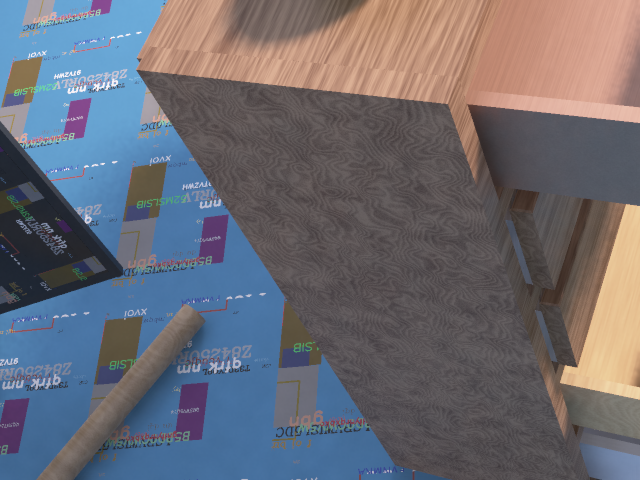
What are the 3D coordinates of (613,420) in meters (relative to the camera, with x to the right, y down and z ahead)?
(0.190, 0.117, 0.782)

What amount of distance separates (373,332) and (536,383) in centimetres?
10.2

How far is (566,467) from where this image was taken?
0.819 meters

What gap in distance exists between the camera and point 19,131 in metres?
1.298

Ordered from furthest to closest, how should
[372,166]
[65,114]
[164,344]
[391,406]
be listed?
[65,114] > [164,344] > [391,406] > [372,166]

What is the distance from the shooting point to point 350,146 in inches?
21.93

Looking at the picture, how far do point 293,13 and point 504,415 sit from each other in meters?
0.337

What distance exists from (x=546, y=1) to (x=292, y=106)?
17.4 centimetres

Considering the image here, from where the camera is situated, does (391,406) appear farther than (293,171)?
Yes

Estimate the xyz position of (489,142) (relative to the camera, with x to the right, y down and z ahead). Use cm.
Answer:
(7.8, -4.5, 55.6)

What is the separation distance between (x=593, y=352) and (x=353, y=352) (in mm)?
176

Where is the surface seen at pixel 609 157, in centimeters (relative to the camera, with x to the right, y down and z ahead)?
(12.8, -3.6, 53.2)

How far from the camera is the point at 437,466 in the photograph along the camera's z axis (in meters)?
0.919

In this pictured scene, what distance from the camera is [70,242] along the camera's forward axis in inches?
38.75

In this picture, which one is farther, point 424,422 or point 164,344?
point 164,344

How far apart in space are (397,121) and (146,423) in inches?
23.38

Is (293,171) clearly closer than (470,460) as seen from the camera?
Yes

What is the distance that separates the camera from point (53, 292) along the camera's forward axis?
1.037m

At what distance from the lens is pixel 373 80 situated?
51.9 cm

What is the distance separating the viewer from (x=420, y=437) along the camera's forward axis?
2.872 feet

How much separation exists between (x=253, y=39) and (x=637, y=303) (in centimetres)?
40.6

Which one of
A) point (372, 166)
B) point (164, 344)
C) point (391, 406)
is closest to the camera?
point (372, 166)

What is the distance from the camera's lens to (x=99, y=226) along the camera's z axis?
1.188m
